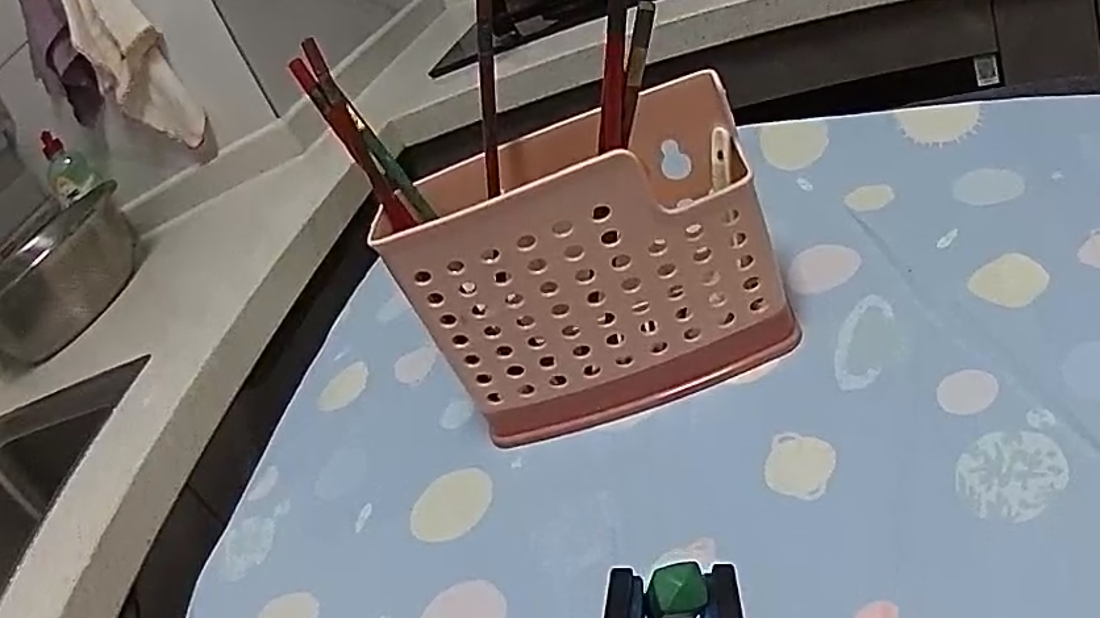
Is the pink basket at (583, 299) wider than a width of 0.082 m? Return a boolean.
True
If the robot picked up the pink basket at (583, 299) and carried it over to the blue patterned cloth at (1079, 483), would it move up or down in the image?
Down.
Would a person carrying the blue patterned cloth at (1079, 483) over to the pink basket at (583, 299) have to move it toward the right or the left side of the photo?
Left.
